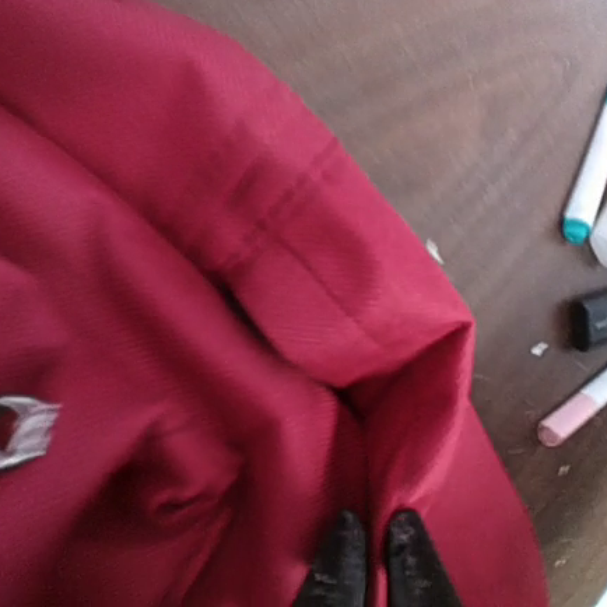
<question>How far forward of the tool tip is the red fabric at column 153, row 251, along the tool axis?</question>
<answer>2.5 centimetres</answer>
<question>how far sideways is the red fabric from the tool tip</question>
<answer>Left 4.9 centimetres</answer>
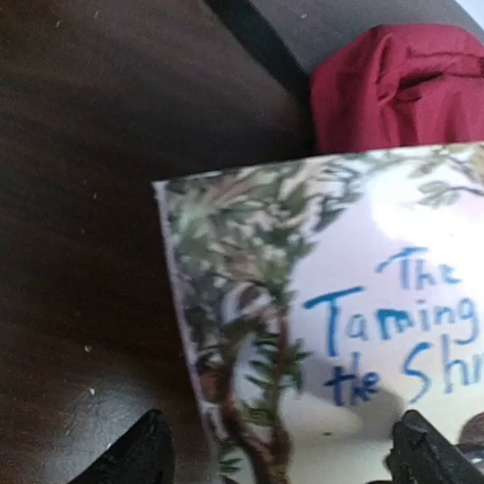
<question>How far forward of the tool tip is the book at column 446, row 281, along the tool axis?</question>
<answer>1.6 centimetres</answer>
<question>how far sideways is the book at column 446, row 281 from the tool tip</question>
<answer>Right 4.2 centimetres</answer>
